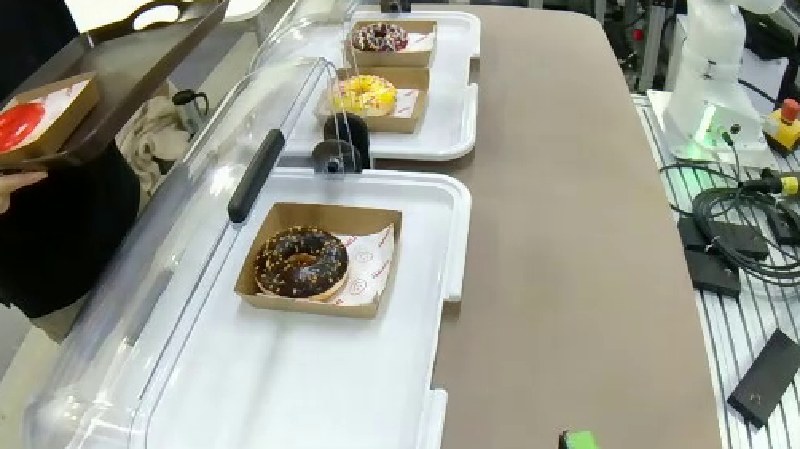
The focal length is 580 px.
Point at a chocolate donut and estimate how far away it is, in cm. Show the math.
Position in the image: (301, 261)
Opposite edges: (254, 262), (348, 262)
Apparent span = 348 − 254 = 94 px
Real span ≈ 9.3 cm
Distance = focal length × real span ÷ apparent span = 580 × 9.3 ÷ 94 = 57.4 cm
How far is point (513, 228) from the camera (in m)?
0.604
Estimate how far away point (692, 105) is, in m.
0.860
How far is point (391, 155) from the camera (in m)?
0.673
